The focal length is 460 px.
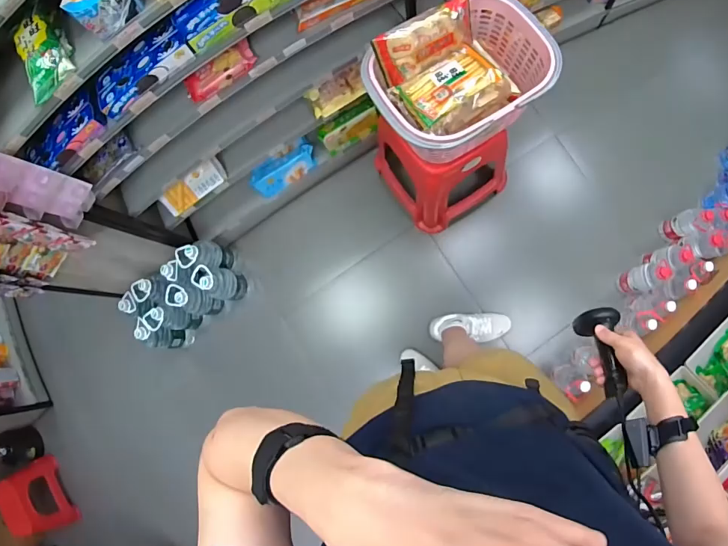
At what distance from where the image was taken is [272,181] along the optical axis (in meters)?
1.459

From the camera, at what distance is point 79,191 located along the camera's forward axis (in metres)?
0.861

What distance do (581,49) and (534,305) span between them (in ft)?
3.485

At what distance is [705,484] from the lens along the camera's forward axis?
394 millimetres

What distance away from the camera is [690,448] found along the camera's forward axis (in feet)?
1.452

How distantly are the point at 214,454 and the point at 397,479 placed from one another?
0.214 m

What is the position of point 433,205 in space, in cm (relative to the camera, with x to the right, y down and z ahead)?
(20.1, -19.7, 132.6)

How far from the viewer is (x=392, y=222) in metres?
1.597

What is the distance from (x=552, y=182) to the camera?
5.310 feet

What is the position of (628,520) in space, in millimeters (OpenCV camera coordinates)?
(195, 204, 283)

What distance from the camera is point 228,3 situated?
708 millimetres

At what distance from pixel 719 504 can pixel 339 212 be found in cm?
142.0

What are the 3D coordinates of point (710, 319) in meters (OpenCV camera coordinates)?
(0.935, 0.144, 0.997)

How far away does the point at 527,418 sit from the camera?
1.646 feet

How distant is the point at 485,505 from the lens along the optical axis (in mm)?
191

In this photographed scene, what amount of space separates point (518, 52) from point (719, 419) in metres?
1.034
